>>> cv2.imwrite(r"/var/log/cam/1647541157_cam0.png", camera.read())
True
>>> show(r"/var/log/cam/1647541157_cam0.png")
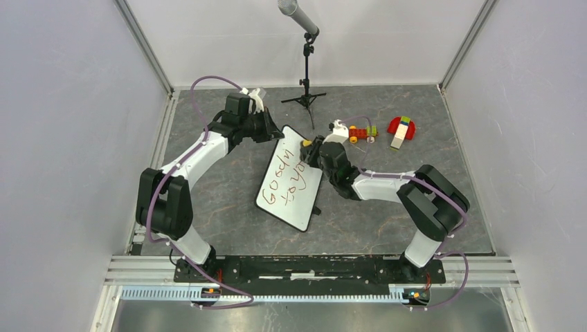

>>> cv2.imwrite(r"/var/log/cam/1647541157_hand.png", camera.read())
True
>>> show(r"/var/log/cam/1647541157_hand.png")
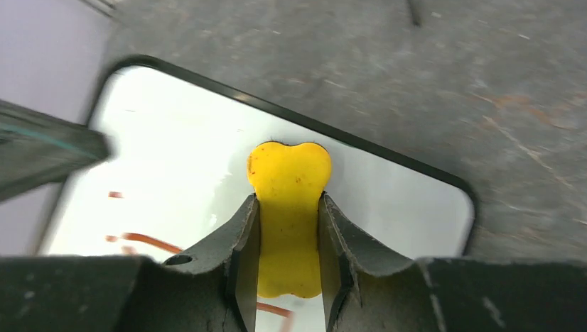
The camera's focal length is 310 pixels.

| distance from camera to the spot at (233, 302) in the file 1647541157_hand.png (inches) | 3 |
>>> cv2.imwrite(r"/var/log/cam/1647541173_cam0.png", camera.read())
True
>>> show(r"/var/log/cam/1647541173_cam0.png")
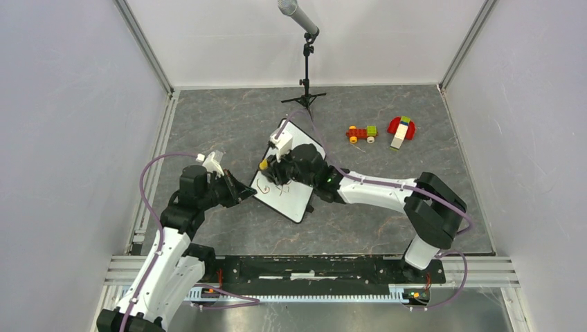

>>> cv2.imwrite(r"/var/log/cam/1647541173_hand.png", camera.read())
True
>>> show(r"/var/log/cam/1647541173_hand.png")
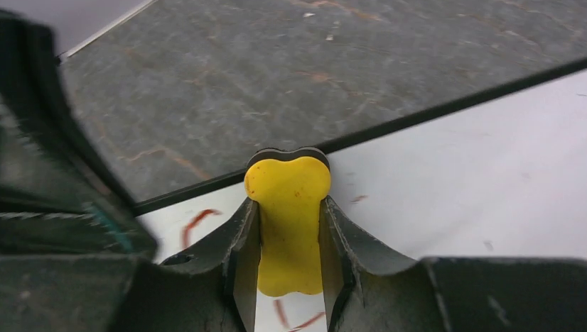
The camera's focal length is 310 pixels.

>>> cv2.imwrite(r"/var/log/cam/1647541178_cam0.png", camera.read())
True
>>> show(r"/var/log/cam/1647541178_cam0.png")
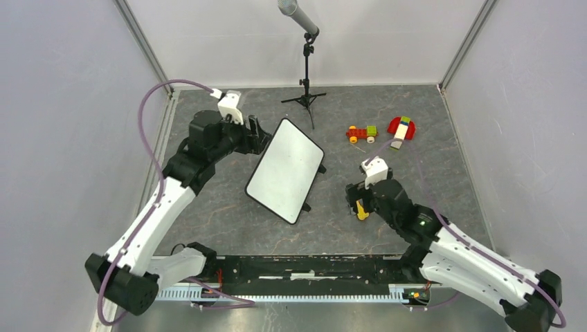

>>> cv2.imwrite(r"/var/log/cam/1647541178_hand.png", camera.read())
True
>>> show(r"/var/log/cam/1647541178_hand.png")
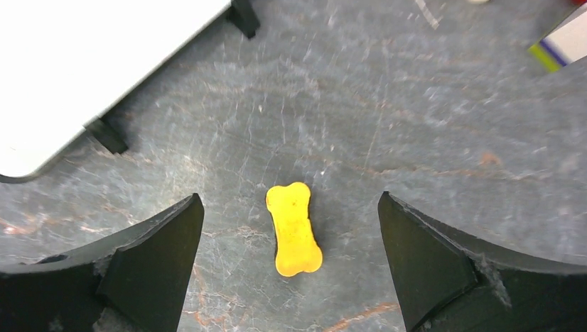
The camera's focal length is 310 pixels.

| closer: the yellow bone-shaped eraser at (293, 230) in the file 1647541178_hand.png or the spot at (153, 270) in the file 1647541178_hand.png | spot at (153, 270) in the file 1647541178_hand.png |
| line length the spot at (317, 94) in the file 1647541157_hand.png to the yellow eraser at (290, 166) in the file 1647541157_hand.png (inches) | 6 |
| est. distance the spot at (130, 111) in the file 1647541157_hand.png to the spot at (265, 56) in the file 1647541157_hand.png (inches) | 8 |
